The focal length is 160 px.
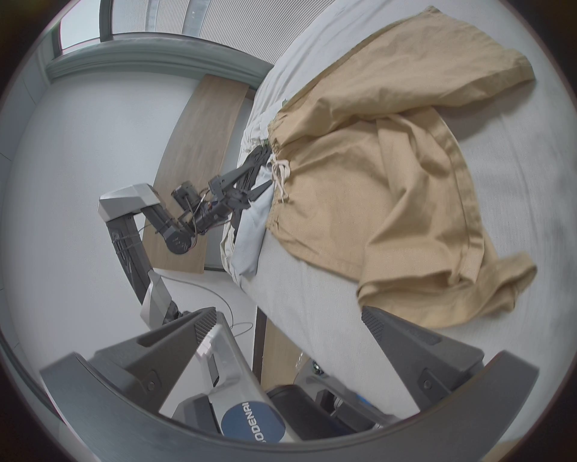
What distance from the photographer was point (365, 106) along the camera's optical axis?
0.132 metres

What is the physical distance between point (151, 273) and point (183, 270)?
0.569 metres

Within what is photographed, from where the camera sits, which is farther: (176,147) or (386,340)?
(176,147)

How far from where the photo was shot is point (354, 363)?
0.463 feet

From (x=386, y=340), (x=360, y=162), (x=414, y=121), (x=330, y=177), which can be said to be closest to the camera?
(x=386, y=340)

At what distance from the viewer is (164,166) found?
0.752m

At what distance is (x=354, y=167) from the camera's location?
0.184 meters

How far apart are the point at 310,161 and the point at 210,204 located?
0.746ft

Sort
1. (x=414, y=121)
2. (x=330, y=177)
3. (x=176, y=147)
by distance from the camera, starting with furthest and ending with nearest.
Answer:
(x=176, y=147), (x=330, y=177), (x=414, y=121)

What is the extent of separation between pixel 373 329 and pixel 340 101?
0.226 meters

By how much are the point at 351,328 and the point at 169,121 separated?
1.446m

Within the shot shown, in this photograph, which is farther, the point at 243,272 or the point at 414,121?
the point at 243,272

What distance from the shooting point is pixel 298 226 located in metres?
0.268

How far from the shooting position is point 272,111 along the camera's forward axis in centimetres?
43.9

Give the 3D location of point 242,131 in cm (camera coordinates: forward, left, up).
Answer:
(101.8, 33.6, 74.8)

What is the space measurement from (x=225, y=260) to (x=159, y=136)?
3.218 ft

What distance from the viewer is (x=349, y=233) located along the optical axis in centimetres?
18.5

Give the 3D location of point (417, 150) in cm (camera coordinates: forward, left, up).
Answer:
(11.3, -12.7, 8.0)

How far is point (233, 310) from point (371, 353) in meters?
1.133

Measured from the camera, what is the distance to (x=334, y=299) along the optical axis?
7.33 inches

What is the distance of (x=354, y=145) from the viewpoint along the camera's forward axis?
0.173m

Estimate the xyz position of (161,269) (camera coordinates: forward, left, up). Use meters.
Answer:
(0.785, 0.784, -0.232)

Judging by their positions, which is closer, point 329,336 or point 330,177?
point 329,336
